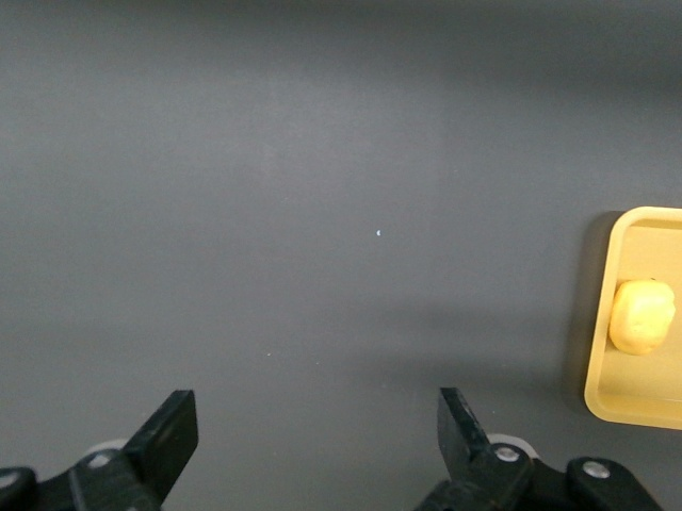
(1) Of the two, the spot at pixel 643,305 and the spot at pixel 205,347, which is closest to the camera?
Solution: the spot at pixel 643,305
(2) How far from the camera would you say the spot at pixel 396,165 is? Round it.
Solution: 51 cm
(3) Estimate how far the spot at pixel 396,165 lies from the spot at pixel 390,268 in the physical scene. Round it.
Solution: 13 cm
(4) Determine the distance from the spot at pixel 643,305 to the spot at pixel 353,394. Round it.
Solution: 36 cm
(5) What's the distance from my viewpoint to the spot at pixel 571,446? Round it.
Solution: 54 cm
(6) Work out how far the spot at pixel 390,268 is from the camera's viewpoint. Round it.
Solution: 53 cm
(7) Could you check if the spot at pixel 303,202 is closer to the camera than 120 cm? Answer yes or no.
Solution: yes
